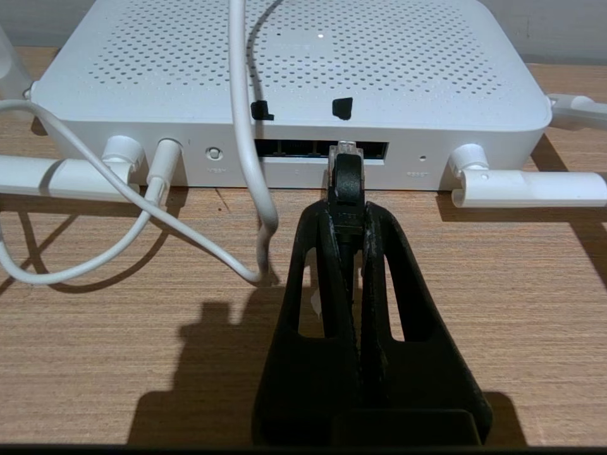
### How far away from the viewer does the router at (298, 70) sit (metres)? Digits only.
0.168

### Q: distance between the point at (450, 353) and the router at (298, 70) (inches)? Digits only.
5.2

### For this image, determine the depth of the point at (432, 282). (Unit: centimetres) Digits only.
14.9

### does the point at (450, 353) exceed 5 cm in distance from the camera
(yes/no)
yes

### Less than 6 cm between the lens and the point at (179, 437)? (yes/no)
no

